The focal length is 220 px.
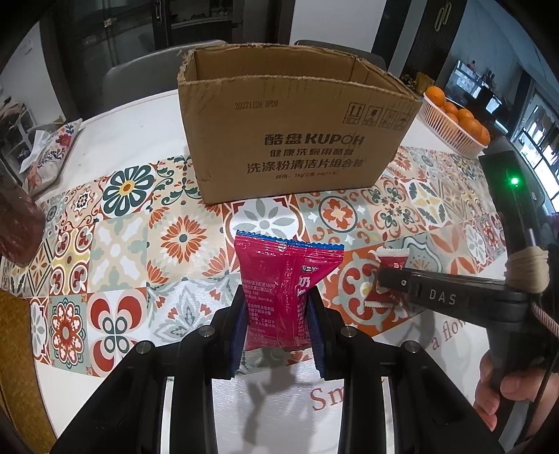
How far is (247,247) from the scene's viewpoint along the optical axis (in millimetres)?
104

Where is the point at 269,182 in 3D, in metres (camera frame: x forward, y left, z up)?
(0.233, 0.008, 0.061)

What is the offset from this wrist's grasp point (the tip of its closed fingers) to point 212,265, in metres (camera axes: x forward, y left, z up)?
(0.084, 0.066, 0.006)

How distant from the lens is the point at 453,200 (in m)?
0.31

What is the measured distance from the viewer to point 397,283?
0.15 m

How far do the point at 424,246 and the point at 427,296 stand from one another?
0.642 feet

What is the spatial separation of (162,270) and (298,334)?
16.9 centimetres

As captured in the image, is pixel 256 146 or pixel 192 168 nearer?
pixel 256 146

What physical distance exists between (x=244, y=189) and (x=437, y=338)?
0.30 m

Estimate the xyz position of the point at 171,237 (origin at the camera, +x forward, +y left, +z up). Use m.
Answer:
(0.225, 0.121, 0.000)

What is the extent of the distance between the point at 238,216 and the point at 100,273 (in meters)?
0.19

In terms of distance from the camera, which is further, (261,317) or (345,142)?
(345,142)

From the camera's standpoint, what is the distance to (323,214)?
258 millimetres

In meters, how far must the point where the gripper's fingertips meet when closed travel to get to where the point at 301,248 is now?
0.04

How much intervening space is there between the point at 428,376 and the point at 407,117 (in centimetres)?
23.1

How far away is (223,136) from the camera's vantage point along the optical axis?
16.3 cm

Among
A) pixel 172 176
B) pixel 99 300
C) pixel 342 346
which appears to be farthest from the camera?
pixel 172 176

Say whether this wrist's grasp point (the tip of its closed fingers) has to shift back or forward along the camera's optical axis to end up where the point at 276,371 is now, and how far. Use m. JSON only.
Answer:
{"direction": "forward", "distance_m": 0.042}

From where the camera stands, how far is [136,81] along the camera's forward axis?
0.36 metres

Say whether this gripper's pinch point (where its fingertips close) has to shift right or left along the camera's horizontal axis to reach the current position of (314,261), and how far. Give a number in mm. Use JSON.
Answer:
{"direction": "right", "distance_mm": 18}

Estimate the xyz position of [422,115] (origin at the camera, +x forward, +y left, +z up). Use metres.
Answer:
(0.466, -0.448, 0.376)

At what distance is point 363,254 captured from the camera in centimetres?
23.8

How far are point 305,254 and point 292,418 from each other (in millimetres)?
170

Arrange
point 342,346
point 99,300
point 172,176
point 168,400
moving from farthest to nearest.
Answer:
1. point 172,176
2. point 99,300
3. point 168,400
4. point 342,346

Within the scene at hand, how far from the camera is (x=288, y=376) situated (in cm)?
17.1

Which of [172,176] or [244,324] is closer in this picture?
[244,324]

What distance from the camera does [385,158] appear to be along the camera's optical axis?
0.752ft
